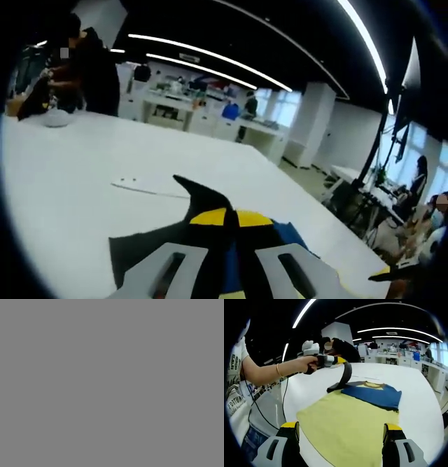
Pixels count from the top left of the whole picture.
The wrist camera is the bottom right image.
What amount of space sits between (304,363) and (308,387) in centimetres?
36.2

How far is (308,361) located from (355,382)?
32.7cm

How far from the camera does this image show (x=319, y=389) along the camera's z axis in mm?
500

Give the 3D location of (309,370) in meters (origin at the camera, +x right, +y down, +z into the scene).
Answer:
(-0.122, -0.071, 0.278)

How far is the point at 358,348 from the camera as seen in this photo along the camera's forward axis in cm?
221.6

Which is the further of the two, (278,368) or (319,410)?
(319,410)

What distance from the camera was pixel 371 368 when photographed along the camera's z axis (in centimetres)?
71.7

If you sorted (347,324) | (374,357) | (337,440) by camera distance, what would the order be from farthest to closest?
1. (347,324)
2. (374,357)
3. (337,440)

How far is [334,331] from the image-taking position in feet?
8.37

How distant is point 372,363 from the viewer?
90.6 cm

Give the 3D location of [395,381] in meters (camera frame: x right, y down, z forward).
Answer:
(0.355, -0.041, 0.377)

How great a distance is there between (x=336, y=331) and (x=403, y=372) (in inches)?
125.75

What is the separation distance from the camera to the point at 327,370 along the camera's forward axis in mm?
1041

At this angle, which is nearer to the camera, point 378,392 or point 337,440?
point 337,440

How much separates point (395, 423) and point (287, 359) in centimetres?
526.8

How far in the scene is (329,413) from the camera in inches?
10.79

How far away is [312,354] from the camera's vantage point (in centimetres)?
26.5
